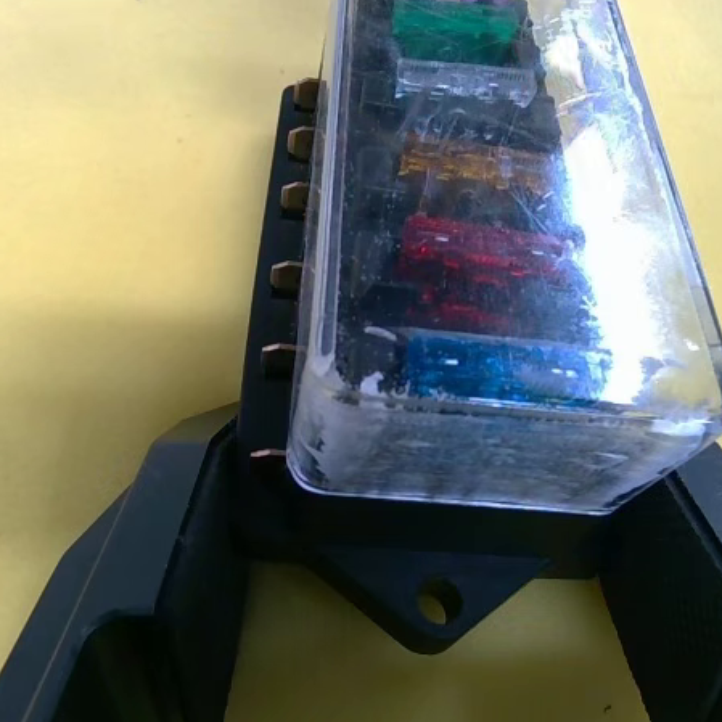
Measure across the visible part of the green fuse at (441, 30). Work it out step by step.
Actual span ≈ 1.8 cm
Endpoints: (393, 26), (517, 38)
Span in pixels = √((517 - 393)² + (38 - 26)²) = 125 px
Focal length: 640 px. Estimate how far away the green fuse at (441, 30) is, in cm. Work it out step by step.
Depth = focal length × actual span / span in pixels = 640 × 1.8 / 125 = 9.2 cm
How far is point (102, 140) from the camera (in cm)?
13.2
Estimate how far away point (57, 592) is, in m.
0.060
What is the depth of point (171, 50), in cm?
15.0
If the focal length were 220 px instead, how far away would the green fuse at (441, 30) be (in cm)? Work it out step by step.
Depth = focal length × actual span / span in pixels = 220 × 1.8 / 125 = 3.2 cm
